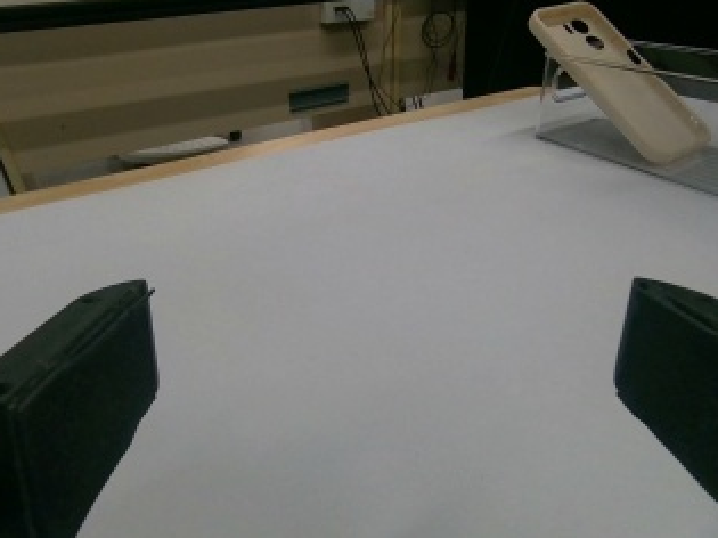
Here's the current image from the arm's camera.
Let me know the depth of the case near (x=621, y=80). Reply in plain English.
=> In camera coordinates, the case near (x=621, y=80) has a depth of 42.1 centimeters.
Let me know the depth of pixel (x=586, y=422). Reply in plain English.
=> In camera coordinates, pixel (x=586, y=422) has a depth of 18.7 centimeters.
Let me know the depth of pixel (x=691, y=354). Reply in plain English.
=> In camera coordinates, pixel (x=691, y=354) has a depth of 7.9 centimeters.
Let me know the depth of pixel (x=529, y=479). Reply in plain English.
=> In camera coordinates, pixel (x=529, y=479) has a depth of 16.7 centimeters.
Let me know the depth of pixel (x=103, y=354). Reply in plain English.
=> In camera coordinates, pixel (x=103, y=354) has a depth of 7.2 centimeters.
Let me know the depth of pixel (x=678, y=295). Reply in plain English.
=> In camera coordinates, pixel (x=678, y=295) has a depth of 8.6 centimeters.
